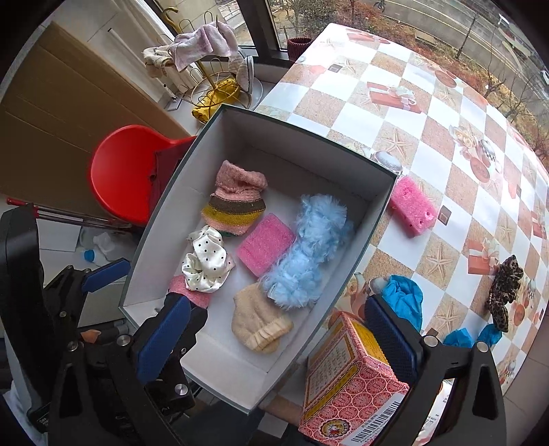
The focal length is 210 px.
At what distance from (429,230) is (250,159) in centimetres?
27.7

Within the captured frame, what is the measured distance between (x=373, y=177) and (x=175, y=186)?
0.693 ft

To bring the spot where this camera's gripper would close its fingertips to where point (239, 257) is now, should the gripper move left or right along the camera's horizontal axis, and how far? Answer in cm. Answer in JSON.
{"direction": "left", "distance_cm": 4.8}

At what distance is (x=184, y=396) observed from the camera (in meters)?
0.081

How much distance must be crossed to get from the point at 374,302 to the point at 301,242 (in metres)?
0.133

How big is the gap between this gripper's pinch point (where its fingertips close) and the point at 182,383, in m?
0.082

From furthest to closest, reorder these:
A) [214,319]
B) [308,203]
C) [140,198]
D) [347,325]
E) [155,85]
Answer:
[155,85]
[140,198]
[214,319]
[308,203]
[347,325]

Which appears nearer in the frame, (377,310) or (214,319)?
(377,310)

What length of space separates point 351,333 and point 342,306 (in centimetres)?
8.1

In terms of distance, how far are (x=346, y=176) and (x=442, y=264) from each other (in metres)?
0.188

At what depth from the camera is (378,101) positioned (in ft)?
0.878

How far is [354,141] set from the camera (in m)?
0.271

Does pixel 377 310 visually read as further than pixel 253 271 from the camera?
No

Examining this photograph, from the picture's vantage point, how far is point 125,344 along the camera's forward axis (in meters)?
0.062

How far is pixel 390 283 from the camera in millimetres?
218

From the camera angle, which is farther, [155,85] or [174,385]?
[155,85]

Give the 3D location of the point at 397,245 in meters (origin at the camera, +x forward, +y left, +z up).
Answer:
(0.247, -0.160, -0.015)

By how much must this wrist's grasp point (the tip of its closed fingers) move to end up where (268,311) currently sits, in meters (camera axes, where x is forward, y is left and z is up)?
(0.106, 0.010, -0.053)

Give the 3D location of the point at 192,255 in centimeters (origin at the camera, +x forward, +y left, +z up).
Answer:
(25.9, 11.0, -2.7)

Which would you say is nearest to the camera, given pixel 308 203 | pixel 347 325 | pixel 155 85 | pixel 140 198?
pixel 347 325

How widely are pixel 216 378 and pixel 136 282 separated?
153 mm

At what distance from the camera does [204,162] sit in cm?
23.7

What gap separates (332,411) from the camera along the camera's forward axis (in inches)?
4.14

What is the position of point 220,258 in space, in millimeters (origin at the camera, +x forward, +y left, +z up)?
(239, 66, -28)

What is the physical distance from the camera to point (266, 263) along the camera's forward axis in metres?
0.252

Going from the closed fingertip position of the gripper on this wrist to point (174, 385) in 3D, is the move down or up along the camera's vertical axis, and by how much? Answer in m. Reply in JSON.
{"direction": "down", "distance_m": 0.047}

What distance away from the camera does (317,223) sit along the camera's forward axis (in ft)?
0.730
